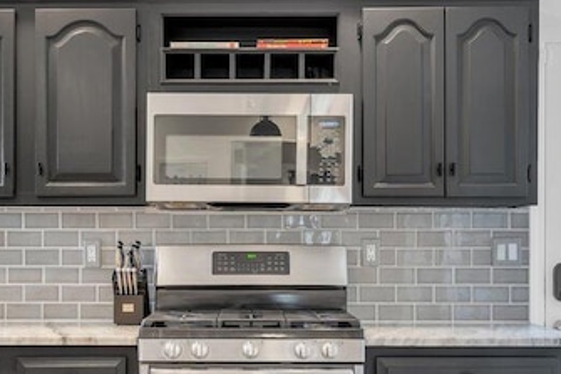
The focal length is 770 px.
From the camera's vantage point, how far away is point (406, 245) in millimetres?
3351

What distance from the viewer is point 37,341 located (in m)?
2.69

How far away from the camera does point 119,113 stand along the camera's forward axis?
303 cm

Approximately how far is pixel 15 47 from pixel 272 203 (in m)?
1.18

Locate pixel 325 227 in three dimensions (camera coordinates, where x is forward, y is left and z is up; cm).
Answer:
(332, -19, -17)

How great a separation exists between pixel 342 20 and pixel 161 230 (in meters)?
1.14

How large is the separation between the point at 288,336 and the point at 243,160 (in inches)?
28.4

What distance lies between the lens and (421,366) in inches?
109

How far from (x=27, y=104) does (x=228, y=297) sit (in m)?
1.12

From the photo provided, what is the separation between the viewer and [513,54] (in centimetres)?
311

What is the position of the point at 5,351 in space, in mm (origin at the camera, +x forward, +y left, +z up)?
(2695, 991, -591)

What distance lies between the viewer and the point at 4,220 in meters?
3.29

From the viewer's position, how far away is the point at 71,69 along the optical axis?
303 cm

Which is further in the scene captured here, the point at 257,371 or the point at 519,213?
the point at 519,213

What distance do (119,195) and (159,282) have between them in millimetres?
412

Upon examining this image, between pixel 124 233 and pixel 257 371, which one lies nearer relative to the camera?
pixel 257 371

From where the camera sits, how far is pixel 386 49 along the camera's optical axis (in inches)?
122

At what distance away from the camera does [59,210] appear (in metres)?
3.29

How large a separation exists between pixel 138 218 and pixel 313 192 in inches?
32.0

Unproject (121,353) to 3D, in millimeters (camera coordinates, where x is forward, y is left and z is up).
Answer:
(2722, 575, -599)
